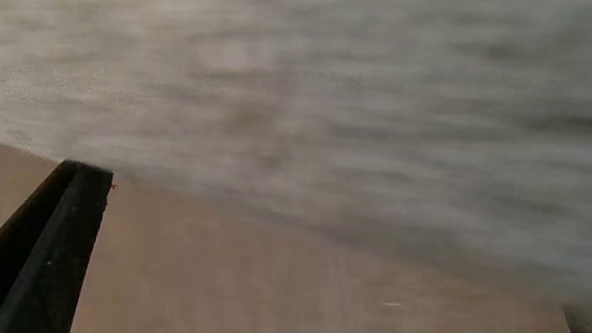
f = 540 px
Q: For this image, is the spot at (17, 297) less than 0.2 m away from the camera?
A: Yes
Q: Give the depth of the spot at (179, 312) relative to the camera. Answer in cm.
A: About 27.5 cm
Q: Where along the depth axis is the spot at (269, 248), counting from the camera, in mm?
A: About 245 mm
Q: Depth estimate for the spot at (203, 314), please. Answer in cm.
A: About 26.5 cm
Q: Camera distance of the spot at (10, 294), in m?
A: About 0.076 m
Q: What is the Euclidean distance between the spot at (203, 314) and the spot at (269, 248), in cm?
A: About 5.3 cm
